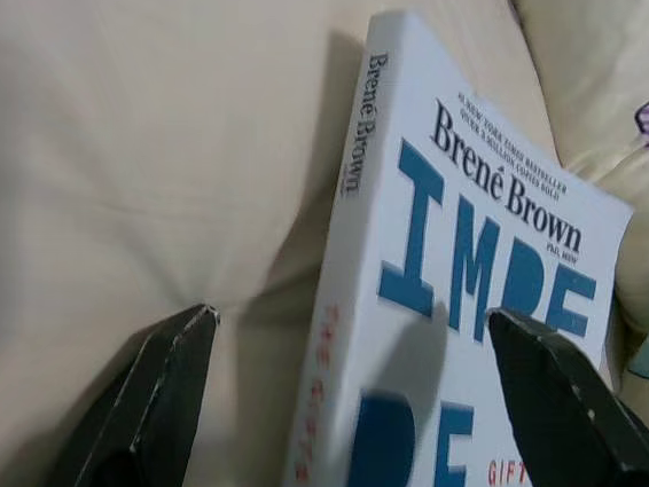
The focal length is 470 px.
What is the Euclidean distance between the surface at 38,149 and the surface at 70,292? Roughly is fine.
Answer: Around 1 in.
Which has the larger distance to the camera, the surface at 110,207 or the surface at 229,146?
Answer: The surface at 229,146.
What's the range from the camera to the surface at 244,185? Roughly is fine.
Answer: Around 4 in.
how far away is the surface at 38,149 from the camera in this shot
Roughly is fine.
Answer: Around 3 in.
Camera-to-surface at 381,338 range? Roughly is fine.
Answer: Around 4 in.
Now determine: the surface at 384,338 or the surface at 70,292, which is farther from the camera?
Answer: The surface at 384,338.
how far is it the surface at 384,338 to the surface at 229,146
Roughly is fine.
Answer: Around 2 in.
